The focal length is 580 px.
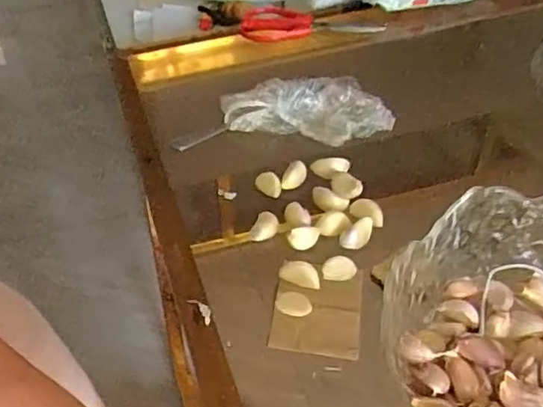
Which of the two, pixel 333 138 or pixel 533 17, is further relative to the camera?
pixel 533 17

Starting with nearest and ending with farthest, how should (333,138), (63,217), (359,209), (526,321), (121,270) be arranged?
1. (526,321)
2. (359,209)
3. (333,138)
4. (121,270)
5. (63,217)

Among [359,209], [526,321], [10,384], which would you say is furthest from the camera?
[359,209]

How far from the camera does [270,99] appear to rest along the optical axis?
1.794 ft

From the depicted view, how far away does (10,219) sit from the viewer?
109.1cm

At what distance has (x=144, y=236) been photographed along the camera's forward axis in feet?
3.47

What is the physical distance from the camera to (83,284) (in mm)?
930

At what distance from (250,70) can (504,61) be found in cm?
36.1

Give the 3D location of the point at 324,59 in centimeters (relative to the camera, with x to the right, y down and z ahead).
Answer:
(6.8, -18.6, 76.1)

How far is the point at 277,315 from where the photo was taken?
0.86 meters

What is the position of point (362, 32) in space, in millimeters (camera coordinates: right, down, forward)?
(107, -204, 705)

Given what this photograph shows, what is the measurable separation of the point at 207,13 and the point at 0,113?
2.264ft

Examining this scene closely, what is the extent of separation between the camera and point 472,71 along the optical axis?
0.86 meters

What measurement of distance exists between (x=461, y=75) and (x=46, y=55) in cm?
116.3

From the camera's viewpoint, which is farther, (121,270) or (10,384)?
(121,270)

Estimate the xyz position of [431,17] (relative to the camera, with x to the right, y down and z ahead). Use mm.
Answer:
(196, -231, 744)

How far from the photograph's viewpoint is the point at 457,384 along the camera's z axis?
32.4 cm

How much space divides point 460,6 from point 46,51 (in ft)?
3.96

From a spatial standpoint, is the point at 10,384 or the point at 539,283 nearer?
the point at 10,384

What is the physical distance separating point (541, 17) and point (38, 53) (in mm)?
1283

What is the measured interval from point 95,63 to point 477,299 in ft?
4.15

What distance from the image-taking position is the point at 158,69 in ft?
2.50

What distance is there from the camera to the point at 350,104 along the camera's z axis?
0.55m
